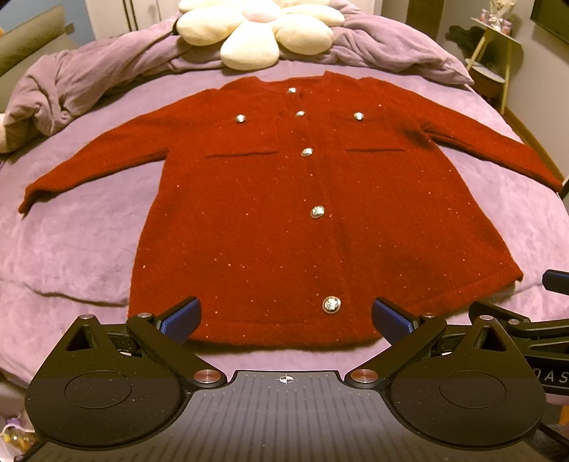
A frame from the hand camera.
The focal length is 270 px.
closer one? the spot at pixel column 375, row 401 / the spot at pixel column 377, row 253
The spot at pixel column 375, row 401, by the look of it.
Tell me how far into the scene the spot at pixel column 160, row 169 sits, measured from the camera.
Somewhere near 404 millimeters.
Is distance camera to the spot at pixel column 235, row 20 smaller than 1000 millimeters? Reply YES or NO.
YES.
